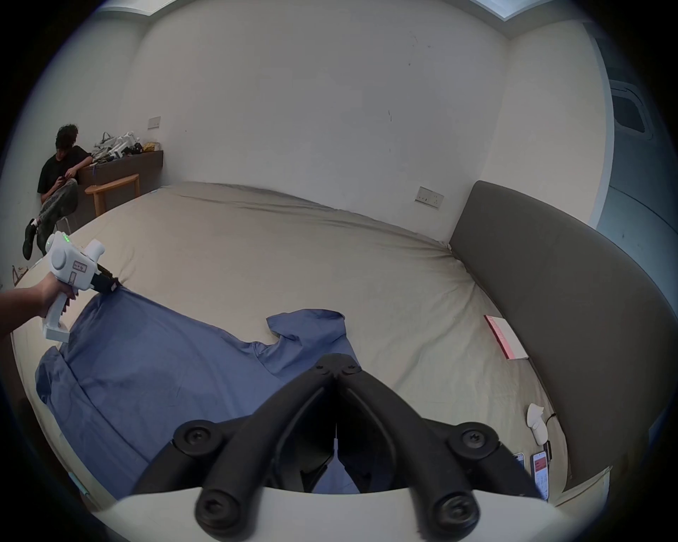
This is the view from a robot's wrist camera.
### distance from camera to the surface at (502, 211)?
Around 74.7 cm.

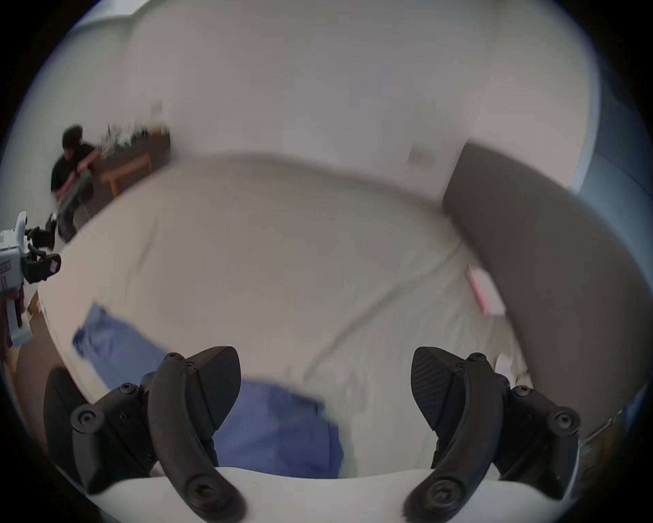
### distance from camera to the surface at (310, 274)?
Around 52.6 cm.

